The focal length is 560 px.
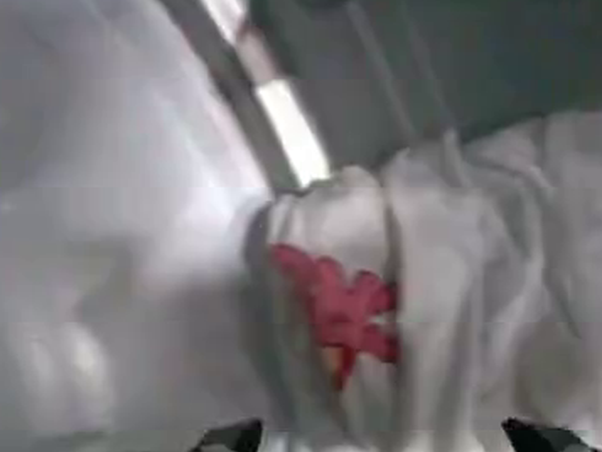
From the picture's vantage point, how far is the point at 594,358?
0.245 m

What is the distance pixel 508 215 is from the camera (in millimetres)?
267

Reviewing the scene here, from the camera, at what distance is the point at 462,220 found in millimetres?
272

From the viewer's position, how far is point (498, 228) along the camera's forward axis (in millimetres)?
268

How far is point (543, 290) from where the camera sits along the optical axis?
0.848ft

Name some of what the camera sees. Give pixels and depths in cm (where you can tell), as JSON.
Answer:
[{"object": "raised rib", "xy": [252, 80]}, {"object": "clothes", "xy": [538, 299], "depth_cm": 25.9}]

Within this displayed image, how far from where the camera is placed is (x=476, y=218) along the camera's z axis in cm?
27.1
